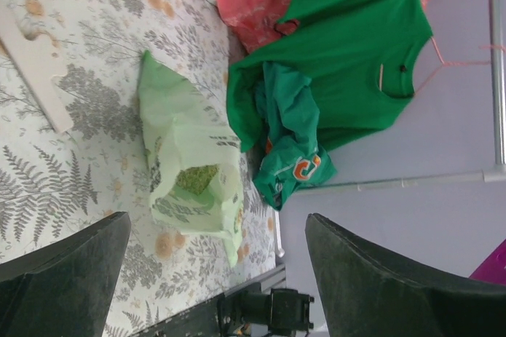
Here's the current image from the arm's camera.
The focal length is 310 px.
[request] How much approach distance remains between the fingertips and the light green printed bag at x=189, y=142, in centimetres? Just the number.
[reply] 16.4
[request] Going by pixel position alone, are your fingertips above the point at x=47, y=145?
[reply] no
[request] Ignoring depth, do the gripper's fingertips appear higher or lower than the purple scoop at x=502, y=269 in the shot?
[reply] higher
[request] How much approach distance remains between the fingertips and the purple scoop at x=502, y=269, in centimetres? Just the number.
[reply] 0.6
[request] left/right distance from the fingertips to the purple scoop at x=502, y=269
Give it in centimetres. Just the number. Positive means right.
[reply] 19.5
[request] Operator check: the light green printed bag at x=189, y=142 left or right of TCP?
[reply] left
